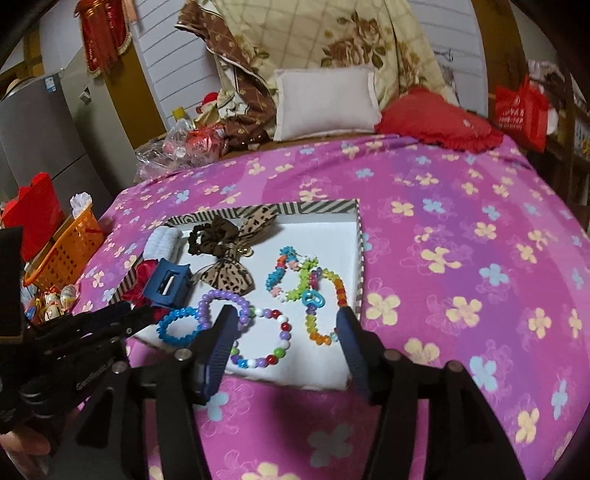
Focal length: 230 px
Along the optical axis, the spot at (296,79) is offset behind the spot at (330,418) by 585 millimetres.
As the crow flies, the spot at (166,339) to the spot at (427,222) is 364 millimetres.
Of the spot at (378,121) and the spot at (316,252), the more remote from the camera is the spot at (378,121).
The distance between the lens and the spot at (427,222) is 264 millimetres.
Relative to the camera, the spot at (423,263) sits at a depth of 222 millimetres.
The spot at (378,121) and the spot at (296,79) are 384 millimetres apart.
